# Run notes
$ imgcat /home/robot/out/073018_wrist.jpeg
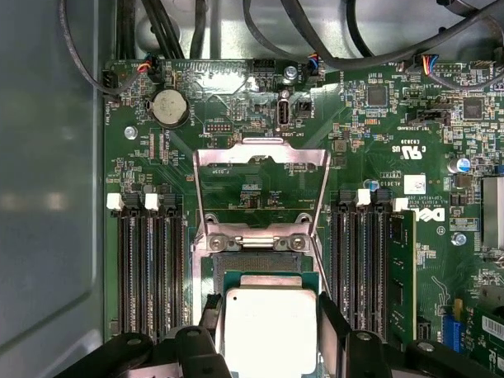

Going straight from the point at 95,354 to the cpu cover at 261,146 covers 0.095 m.
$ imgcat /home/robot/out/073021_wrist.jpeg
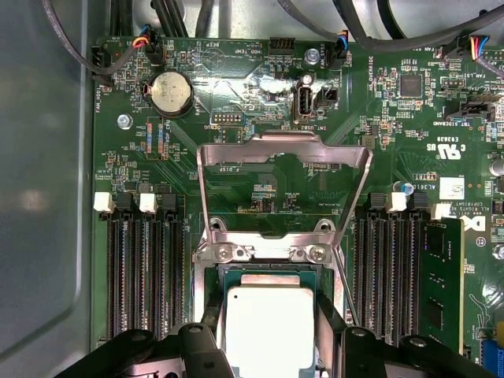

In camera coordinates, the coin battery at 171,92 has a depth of 0.153 m.
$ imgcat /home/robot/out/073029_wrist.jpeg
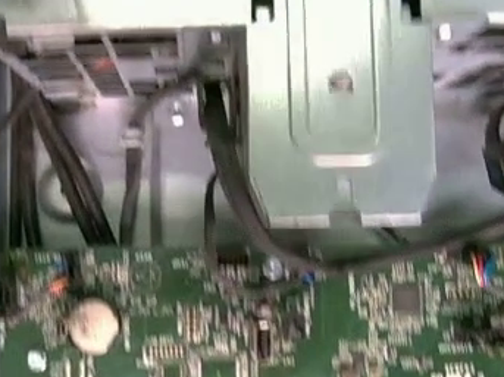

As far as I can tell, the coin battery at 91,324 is 0.218 m from the camera.
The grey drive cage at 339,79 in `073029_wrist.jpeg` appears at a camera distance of 0.152 m.
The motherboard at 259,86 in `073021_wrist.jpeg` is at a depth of 0.159 m.
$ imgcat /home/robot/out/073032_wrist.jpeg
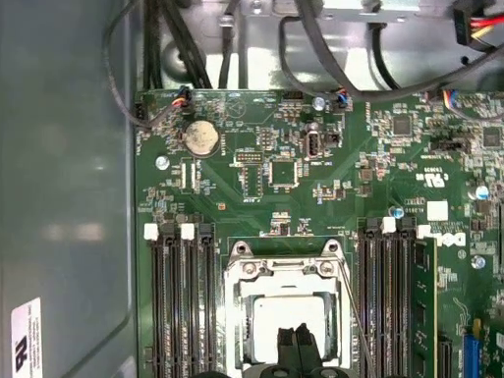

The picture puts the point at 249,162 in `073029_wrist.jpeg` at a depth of 0.150 m.
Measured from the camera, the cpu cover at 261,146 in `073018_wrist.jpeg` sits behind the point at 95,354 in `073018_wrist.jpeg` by 0.046 m.
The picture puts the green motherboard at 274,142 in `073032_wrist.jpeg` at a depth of 0.237 m.
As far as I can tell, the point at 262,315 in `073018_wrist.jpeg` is 0.143 m from the camera.
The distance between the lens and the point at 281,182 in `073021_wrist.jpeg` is 0.159 m.
